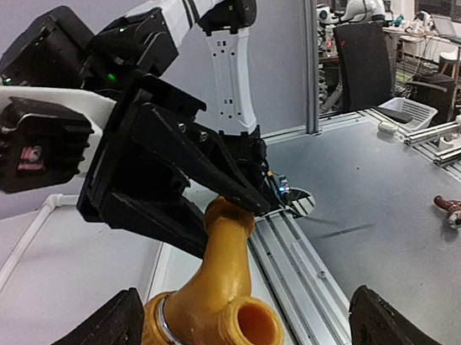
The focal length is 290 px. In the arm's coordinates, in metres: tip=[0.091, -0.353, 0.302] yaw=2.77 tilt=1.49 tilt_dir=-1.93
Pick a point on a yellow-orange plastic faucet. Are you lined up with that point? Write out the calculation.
Yellow-orange plastic faucet: pixel (212, 319)
Going straight down, the gripper lands at: (250, 305)
Gap right in the image ~ -0.013 m
Gap up in the image ~ -0.008 m
Image right, in the arm's axes = (cos(yaw), sin(yaw)) = (cos(2.77), sin(2.77)) = (-0.932, 0.363)
Image up, in the arm's axes = (-sin(yaw), cos(yaw)) = (-0.363, -0.932)
Move = gap right * image right + gap up * image up = -0.013 * (-0.932, 0.363) + (-0.008) * (-0.363, -0.932) = (0.015, 0.003) m
New position = tip + move = (0.091, -0.353) + (0.015, 0.003) = (0.106, -0.350) m
Length of the move = sqrt(0.015**2 + 0.003**2) = 0.015 m
Lined up (within 0.02 m)? 0.015 < 0.02, so yes
